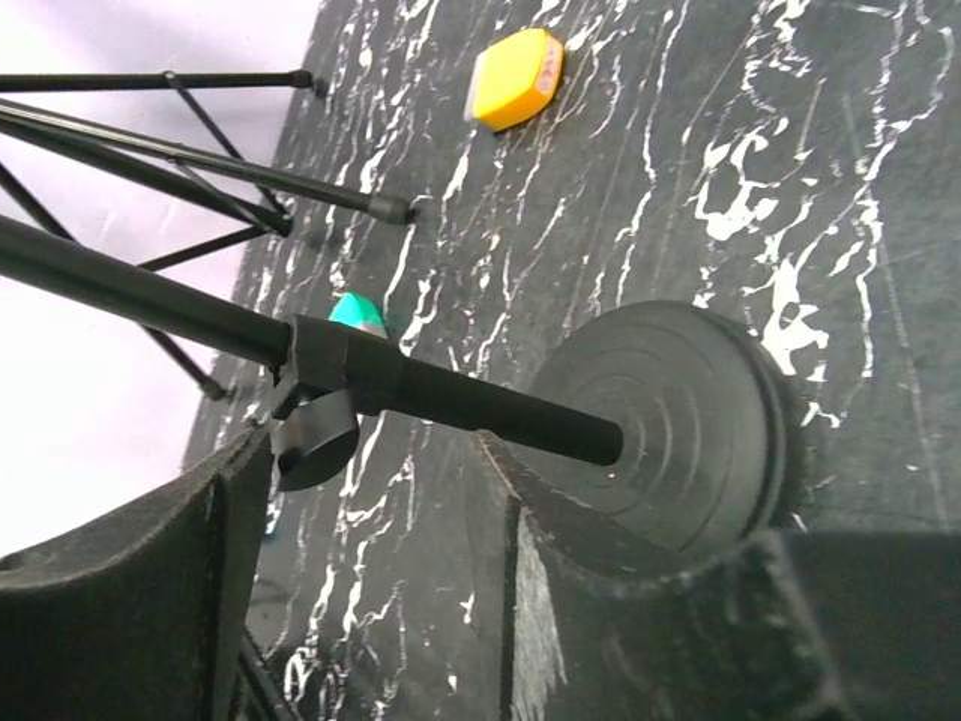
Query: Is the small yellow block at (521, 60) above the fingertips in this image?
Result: yes
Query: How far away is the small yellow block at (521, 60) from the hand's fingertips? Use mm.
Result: 264
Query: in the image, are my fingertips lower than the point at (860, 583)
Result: no
